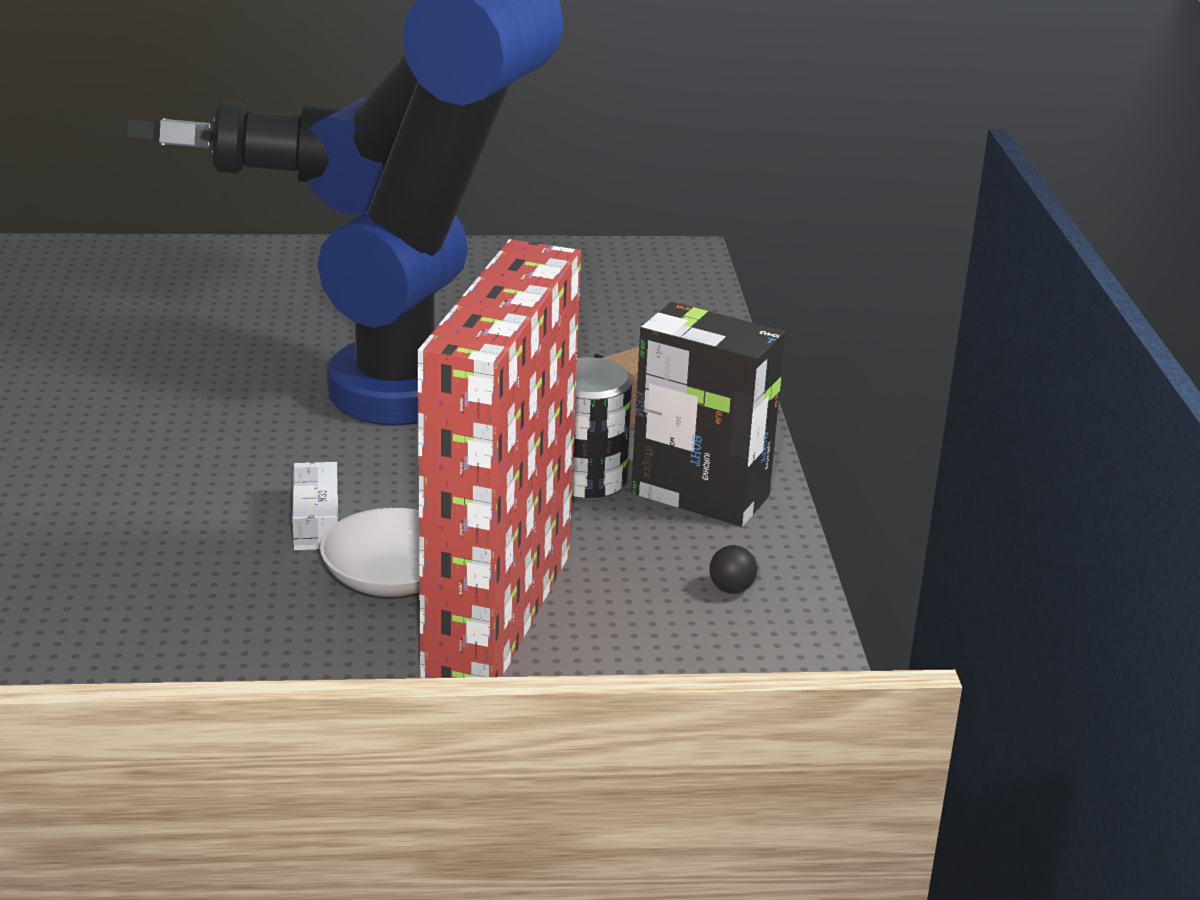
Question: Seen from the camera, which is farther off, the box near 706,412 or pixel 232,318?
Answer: pixel 232,318

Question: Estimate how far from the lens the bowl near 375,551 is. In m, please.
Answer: 1.63

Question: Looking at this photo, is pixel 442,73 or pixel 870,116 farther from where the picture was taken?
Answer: pixel 870,116

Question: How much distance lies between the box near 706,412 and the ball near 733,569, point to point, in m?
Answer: 0.15

